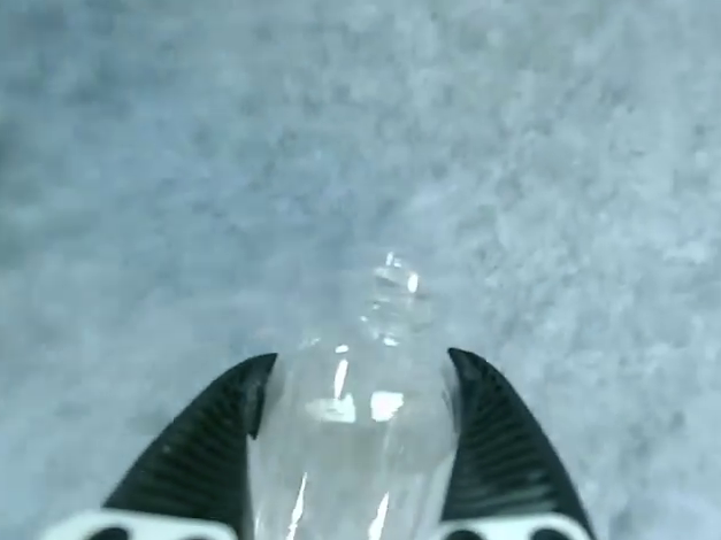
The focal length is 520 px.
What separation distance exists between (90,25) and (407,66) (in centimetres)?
7.1

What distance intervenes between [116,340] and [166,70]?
76 millimetres

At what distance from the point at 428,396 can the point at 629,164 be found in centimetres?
7.5

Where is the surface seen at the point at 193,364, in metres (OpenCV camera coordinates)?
(-0.048, 0.027, 0.151)

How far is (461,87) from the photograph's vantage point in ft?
0.388

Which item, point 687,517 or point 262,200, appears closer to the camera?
point 262,200

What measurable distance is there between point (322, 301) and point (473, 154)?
0.180 ft

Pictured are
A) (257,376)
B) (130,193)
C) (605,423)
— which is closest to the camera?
(257,376)

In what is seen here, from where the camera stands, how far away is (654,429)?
0.503ft

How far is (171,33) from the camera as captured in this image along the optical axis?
0.116 meters

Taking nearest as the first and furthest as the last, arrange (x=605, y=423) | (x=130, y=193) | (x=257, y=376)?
(x=257, y=376) < (x=130, y=193) < (x=605, y=423)

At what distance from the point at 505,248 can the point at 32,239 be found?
12.3cm

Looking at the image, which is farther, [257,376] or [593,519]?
[593,519]

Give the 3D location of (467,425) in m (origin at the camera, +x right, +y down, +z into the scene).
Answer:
(0.021, 0.030, 0.101)

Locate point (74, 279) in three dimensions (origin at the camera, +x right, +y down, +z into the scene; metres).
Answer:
(-0.077, 0.003, 0.141)

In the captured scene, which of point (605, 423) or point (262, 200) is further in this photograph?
point (605, 423)

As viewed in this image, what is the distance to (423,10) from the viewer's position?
0.113 meters

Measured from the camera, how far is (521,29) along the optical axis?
0.371 ft

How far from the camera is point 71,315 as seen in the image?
0.478ft

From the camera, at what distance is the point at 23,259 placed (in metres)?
0.140

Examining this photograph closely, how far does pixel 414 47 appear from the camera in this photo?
0.379 feet

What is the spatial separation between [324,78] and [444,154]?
33 millimetres

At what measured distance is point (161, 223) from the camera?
13.4 cm
